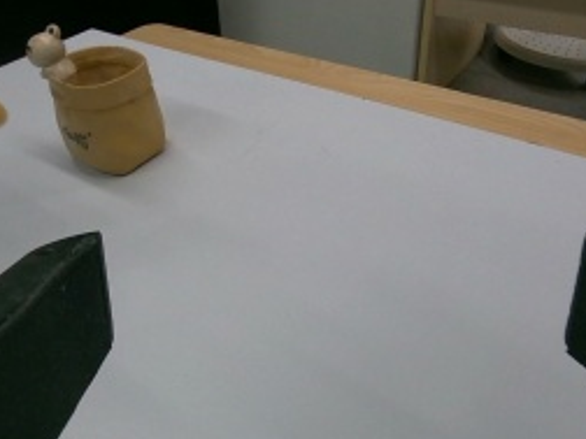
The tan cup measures 75 mm across.
